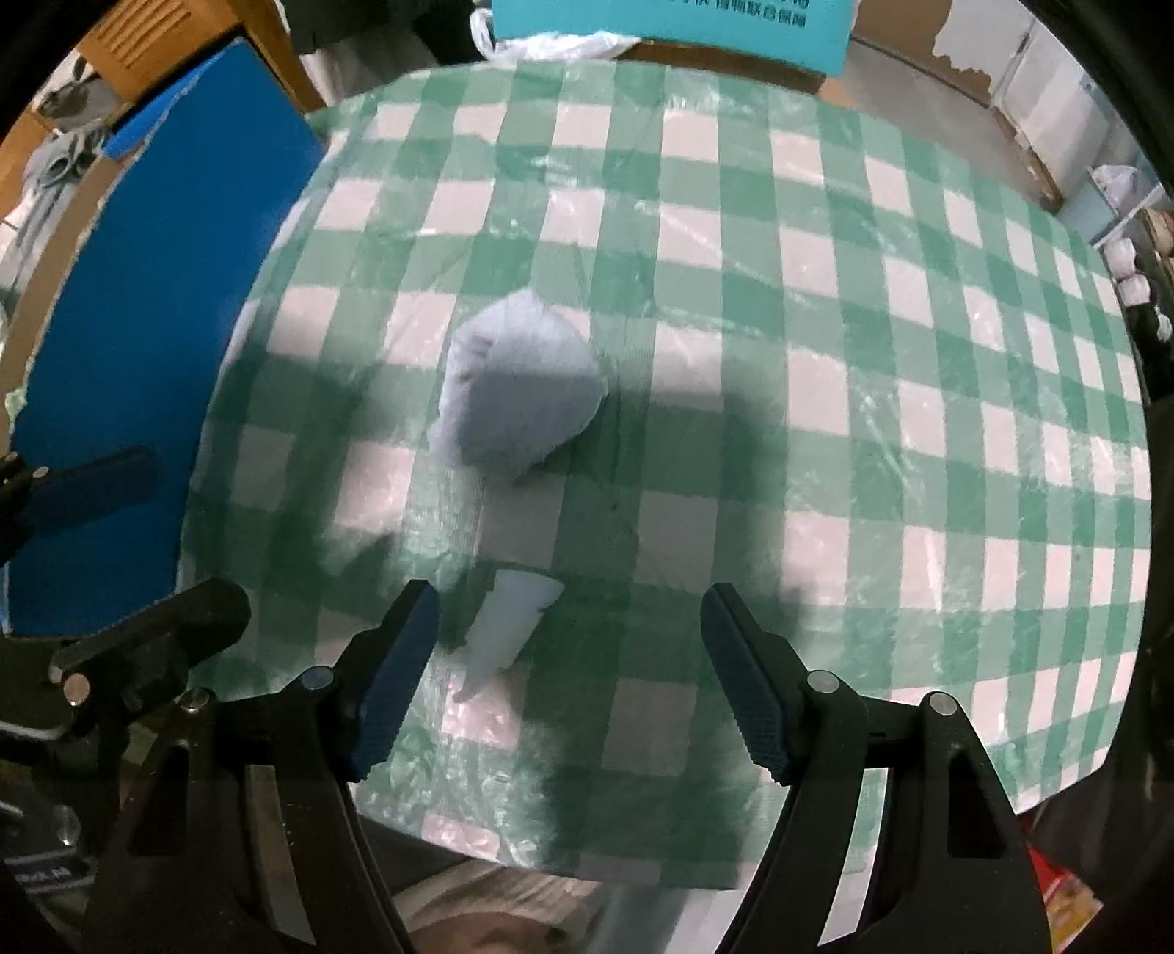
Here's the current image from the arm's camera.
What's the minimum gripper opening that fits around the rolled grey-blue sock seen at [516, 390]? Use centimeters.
It measures about 6.3 centimeters.

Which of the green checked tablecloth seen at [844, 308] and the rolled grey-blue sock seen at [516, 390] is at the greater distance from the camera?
The more distant is the green checked tablecloth.

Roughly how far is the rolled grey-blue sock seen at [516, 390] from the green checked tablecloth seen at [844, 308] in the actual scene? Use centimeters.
It comes to 15.5 centimeters.

